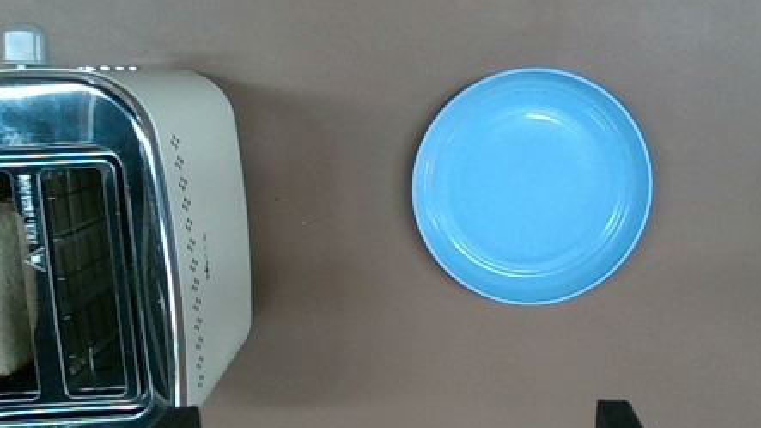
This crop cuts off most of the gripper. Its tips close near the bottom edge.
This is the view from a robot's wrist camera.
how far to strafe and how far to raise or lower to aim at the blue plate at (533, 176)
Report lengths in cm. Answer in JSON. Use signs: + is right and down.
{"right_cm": 8.4, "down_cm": -2.0}

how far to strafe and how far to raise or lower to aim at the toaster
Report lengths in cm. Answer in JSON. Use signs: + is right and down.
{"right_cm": -17.8, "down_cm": -4.8}

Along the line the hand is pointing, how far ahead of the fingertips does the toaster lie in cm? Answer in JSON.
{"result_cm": 21.7}

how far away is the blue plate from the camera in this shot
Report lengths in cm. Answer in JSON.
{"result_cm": 56.3}

